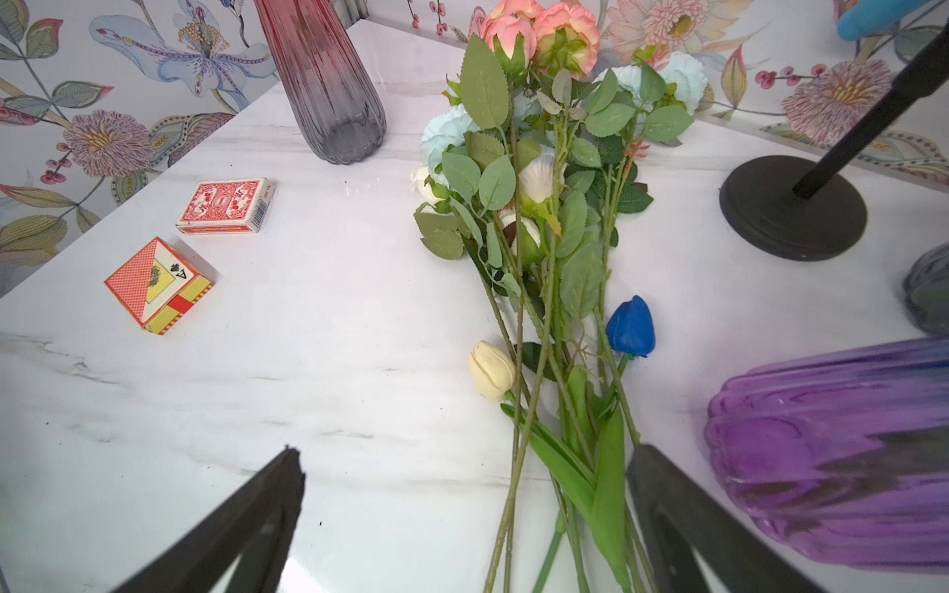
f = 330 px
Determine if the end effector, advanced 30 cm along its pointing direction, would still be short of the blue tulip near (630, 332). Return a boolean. False
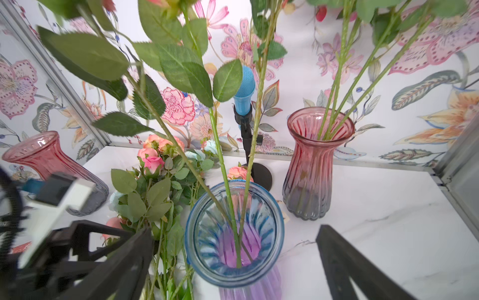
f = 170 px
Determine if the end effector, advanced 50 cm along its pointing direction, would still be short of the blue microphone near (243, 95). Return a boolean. False
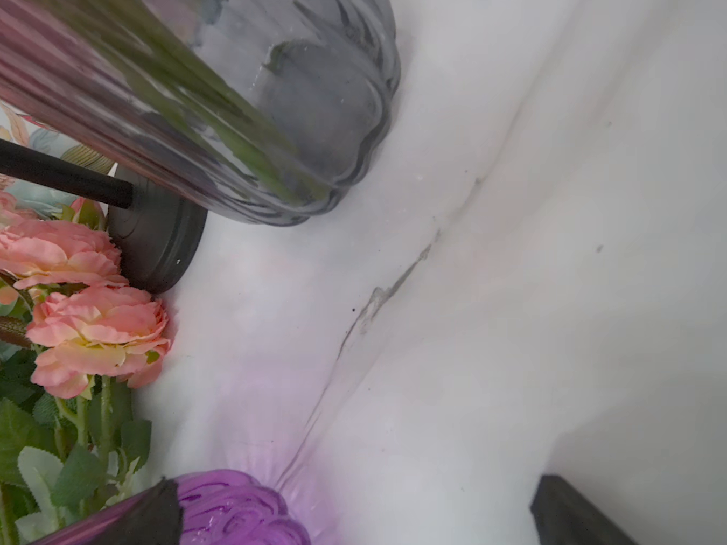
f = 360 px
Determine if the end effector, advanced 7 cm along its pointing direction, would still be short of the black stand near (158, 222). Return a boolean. True
